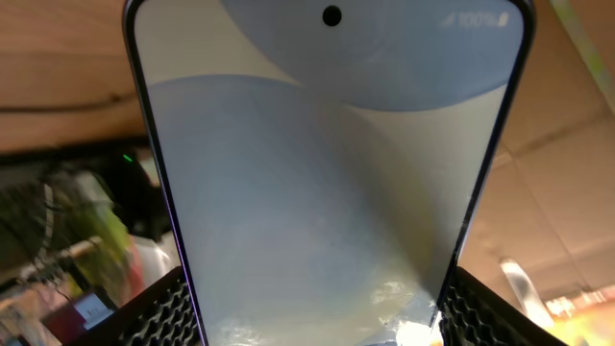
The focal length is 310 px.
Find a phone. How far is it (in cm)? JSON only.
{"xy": [325, 105], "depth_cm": 6.2}
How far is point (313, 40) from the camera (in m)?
0.056
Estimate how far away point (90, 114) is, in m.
0.400
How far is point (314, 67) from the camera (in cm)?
5.8
